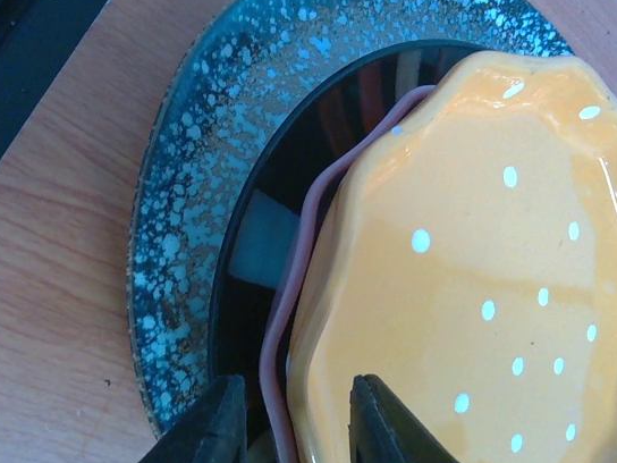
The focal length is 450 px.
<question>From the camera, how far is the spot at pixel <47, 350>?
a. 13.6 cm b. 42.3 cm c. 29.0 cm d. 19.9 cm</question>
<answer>a</answer>
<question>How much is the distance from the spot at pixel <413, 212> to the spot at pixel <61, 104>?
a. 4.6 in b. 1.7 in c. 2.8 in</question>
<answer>a</answer>
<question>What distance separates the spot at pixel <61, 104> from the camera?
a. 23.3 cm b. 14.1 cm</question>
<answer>b</answer>
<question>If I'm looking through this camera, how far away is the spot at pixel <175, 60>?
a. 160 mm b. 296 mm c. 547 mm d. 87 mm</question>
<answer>a</answer>
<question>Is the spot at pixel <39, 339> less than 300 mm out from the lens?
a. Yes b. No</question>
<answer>a</answer>
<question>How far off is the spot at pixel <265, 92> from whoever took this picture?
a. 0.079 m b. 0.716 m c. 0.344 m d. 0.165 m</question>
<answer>d</answer>
